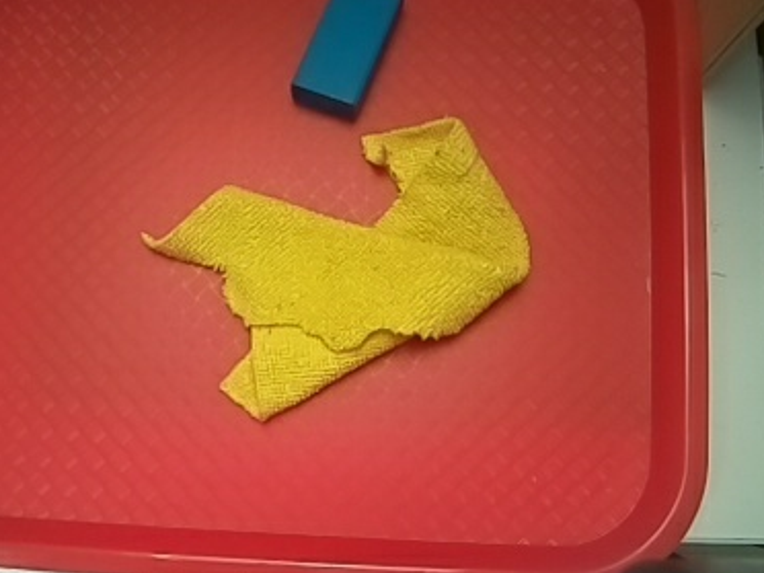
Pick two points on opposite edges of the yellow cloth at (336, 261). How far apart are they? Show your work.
Physical size ≈ 12.7 cm
Opposite edges: (233, 309), (500, 187)
Size in pixels = √((500 − 233)² + (309 − 187)²) = 294 px
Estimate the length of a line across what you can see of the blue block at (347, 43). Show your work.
Physical size ≈ 3.1 cm
Opposite edges: (316, 30), (381, 57)
Size in pixels = √((381 − 316)² + (57 − 30)²) = 70 px
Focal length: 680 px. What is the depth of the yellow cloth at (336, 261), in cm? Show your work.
Depth = focal length × physical size ÷ size in pixels = 680 × 12.7 ÷ 294 = 29.4 cm
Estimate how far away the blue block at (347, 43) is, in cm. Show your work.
Depth = focal length × physical size ÷ size in pixels = 680 × 3.1 ÷ 70 = 30.1 cm
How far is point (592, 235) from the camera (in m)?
0.30
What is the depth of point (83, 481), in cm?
29.0
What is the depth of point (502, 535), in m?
0.28
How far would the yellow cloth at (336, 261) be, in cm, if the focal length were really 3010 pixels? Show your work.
Depth = focal length × physical size ÷ size in pixels = 3010 × 12.7 ÷ 294 = 130.0 cm
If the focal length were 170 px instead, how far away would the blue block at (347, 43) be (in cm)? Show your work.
Depth = focal length × physical size ÷ size in pixels = 170 × 3.1 ÷ 70 = 7.5 cm
